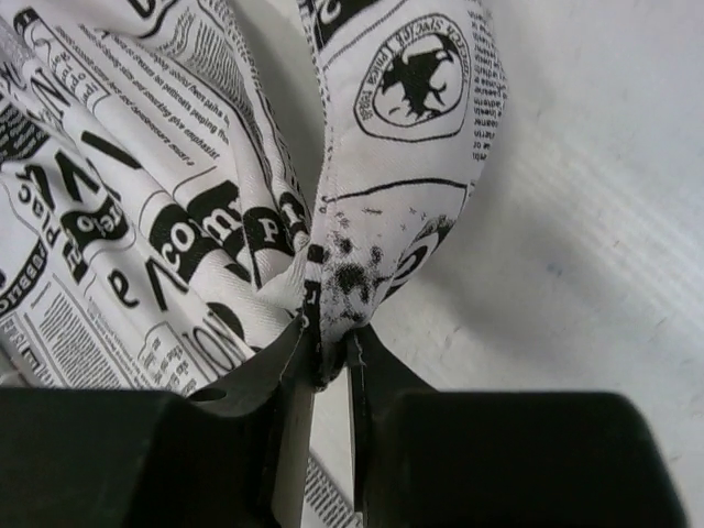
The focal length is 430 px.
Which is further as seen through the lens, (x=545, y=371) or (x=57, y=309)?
(x=57, y=309)

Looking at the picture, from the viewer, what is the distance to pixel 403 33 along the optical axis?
0.465ft

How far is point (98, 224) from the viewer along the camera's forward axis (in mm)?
318

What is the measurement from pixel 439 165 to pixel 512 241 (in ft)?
0.281

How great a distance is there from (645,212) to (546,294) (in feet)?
0.176

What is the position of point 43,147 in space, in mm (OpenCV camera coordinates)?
(-237, -94, 327)

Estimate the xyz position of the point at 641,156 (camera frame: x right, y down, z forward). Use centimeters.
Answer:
(12.4, -4.9, 18.3)

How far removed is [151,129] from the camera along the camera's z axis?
251mm

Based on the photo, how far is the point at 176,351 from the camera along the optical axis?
0.301 m

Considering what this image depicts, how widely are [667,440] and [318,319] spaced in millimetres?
174

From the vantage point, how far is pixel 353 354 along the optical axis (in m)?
0.101

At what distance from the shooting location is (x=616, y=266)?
19.0 centimetres

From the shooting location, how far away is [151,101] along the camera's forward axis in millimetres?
254

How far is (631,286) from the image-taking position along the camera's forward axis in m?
0.189

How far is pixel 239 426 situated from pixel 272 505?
0.105 feet

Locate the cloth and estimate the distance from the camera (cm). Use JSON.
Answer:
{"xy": [374, 165], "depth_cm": 13.5}

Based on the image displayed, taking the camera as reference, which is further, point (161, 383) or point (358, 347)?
point (161, 383)
